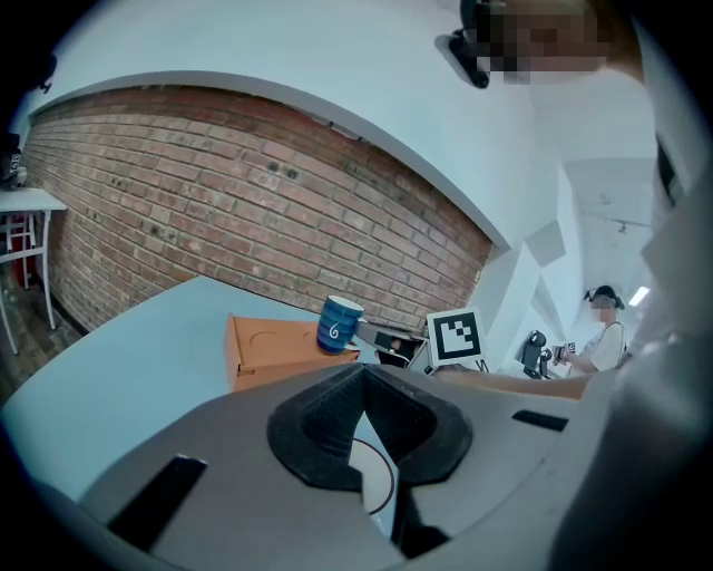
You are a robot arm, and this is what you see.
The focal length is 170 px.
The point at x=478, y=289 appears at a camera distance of 847 mm.
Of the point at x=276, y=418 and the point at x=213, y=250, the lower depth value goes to the point at x=276, y=418.
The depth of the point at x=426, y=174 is 547 mm.
